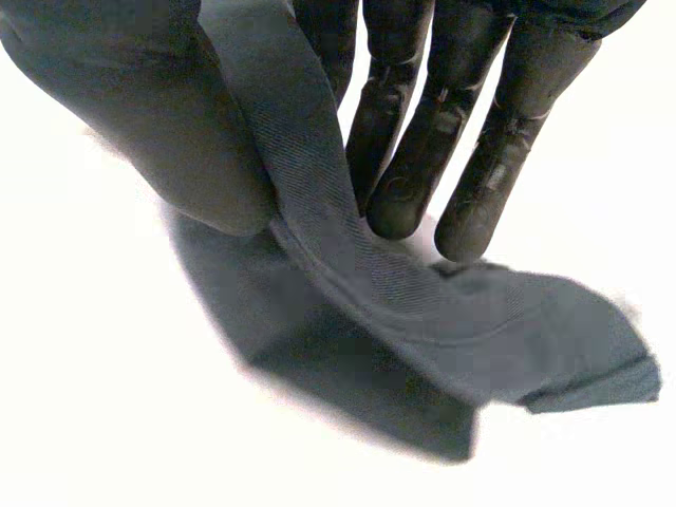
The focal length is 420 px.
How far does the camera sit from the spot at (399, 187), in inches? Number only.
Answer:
5.0
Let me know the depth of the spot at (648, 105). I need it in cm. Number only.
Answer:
54.1
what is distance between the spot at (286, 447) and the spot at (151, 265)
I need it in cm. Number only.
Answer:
11.2
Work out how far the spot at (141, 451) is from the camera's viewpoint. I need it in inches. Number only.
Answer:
6.4
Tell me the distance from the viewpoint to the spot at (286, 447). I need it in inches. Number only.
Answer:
7.7
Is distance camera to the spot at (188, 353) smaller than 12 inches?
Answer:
yep
